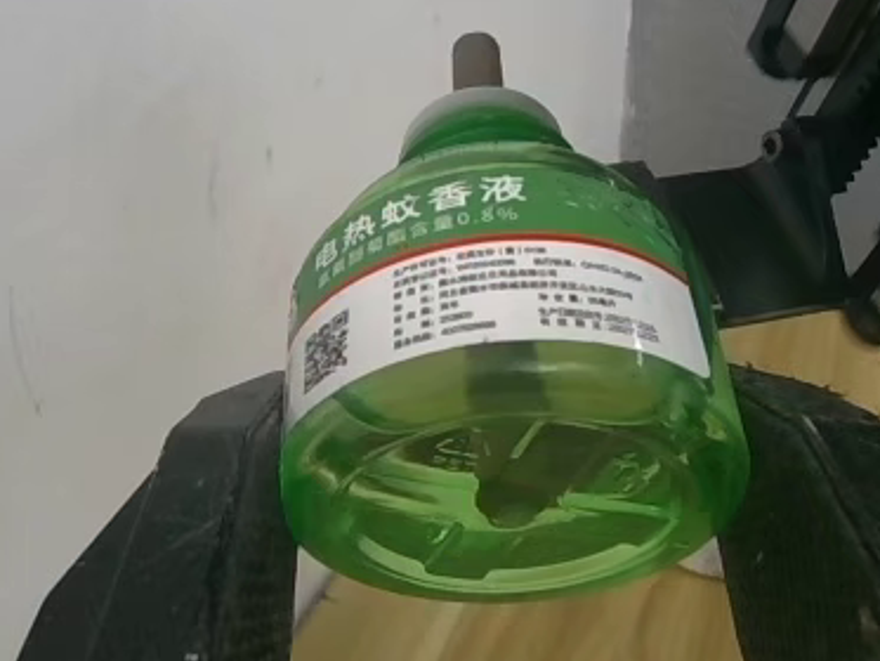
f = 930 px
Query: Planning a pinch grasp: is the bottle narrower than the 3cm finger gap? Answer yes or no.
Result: No.
